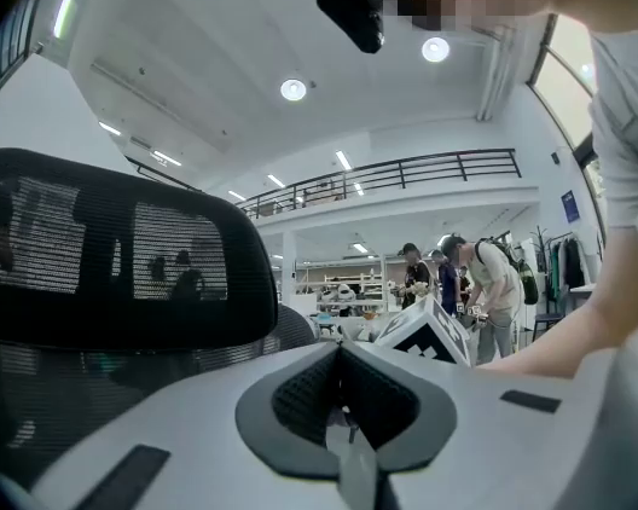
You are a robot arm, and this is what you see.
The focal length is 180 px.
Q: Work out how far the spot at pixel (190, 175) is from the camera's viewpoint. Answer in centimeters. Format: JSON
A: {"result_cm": 530.6}
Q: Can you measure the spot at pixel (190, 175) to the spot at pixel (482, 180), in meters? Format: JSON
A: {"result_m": 7.947}
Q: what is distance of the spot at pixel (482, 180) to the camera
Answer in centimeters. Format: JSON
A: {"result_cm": 239.2}
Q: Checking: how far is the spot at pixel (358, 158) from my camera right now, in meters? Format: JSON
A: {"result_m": 4.043}
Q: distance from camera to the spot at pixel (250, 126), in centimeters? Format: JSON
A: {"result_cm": 404.4}
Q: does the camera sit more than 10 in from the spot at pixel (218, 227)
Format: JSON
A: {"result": false}
